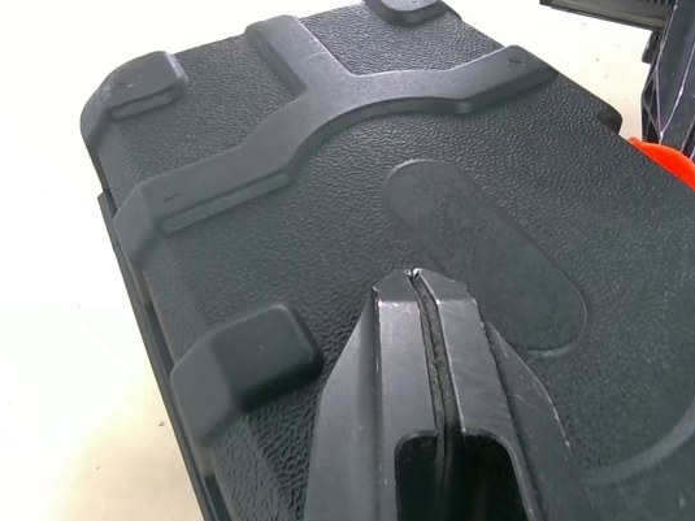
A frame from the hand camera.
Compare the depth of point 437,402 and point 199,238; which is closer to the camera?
point 437,402

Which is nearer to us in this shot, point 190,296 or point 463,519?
point 463,519

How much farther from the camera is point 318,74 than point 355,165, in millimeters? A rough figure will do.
22 millimeters

